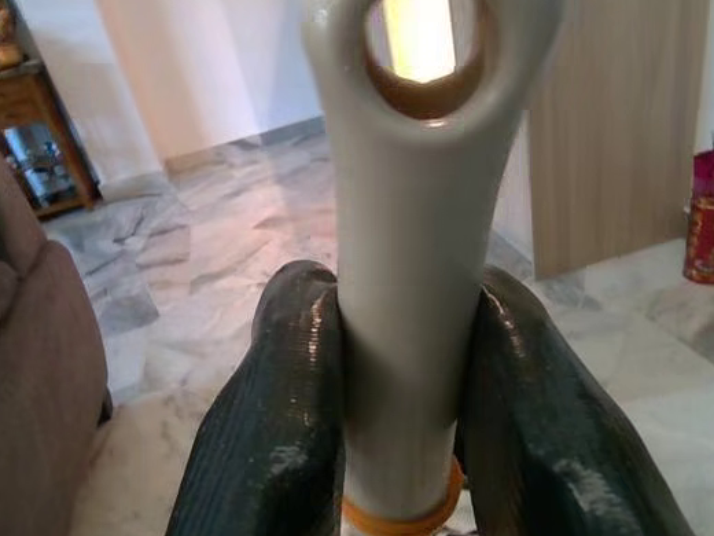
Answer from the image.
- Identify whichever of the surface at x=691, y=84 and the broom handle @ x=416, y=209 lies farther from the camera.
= surface at x=691, y=84
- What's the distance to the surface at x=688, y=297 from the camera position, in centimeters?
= 124.5
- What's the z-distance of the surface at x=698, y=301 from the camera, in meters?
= 1.225
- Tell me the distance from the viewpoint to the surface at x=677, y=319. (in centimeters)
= 119.2
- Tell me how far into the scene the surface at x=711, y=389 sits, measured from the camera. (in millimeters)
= 1014
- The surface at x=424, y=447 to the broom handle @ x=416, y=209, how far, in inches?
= 1.8
